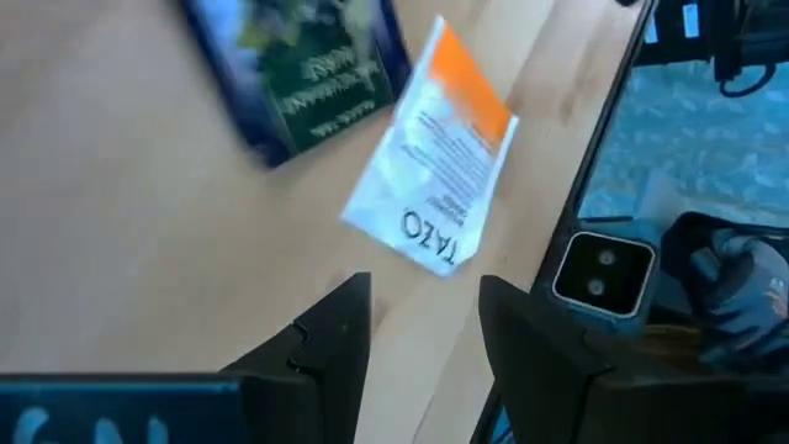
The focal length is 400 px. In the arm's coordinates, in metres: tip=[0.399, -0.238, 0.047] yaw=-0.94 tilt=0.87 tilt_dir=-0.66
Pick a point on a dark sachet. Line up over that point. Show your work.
Dark sachet: at (308, 59)
Where the gripper would land: (351, 274)
Gap right in the picture ≈ -0.018 m
Gap up in the picture ≈ 0.064 m
Picture right, in the arm's axes = (cos(yaw), sin(yaw)) = (cos(-0.94), sin(-0.94)) = (0.590, -0.808)
Picture up, in the arm's axes = (-sin(yaw), cos(yaw)) = (0.808, 0.590)
Move = gap right × picture right + gap up × picture up = -0.018 × (0.590, -0.808) + 0.064 × (0.808, 0.590) = (0.041, 0.052) m
Goal = tip + move = (0.399, -0.238) + (0.041, 0.052) = (0.440, -0.186) m
Length of the move = √(0.041² + 0.052²) = 0.066 m
Already lined up (within 0.02 m)? 0.066 ≥ 0.02, so no
